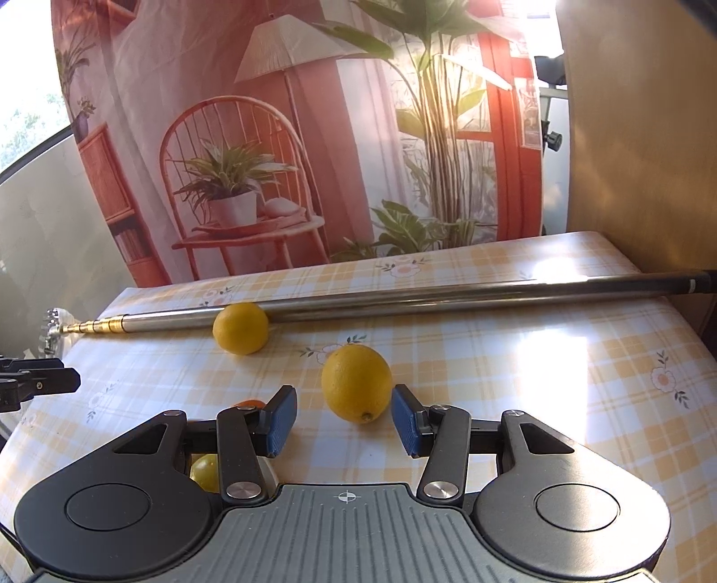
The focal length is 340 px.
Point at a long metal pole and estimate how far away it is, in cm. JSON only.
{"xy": [504, 294], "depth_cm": 31.3}
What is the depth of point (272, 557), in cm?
4.1
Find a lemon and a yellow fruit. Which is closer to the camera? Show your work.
Lemon: pixel (240, 328), depth ≈ 33.5 cm
Yellow fruit: pixel (357, 383), depth ≈ 23.4 cm
Compare the depths: 23.4 < 33.5
Closer to the camera: yellow fruit
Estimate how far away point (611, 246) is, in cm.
37.8
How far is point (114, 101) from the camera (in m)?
0.61
